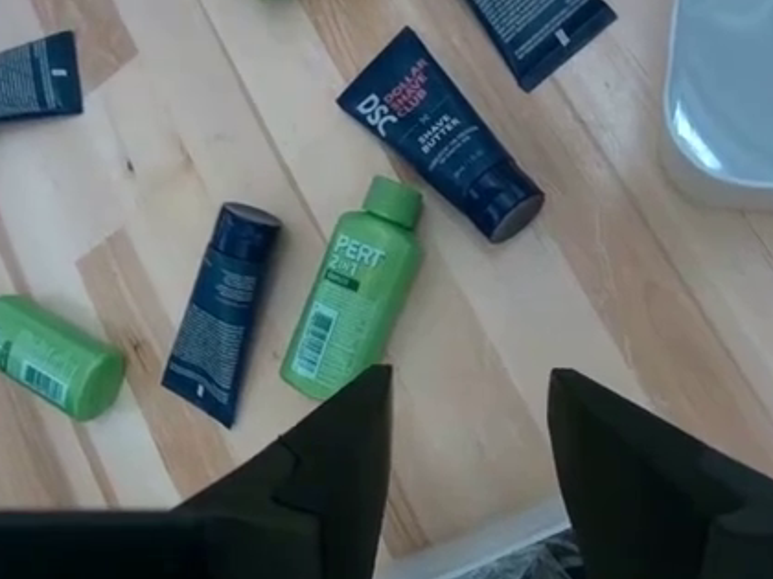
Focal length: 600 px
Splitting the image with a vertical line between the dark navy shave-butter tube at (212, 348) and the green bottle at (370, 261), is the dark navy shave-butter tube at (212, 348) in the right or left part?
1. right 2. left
2. left
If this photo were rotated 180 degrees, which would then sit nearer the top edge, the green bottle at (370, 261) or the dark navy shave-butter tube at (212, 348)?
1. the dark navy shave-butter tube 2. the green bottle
1. the dark navy shave-butter tube
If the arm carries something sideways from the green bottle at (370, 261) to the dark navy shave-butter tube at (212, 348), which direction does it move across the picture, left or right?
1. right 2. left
2. left
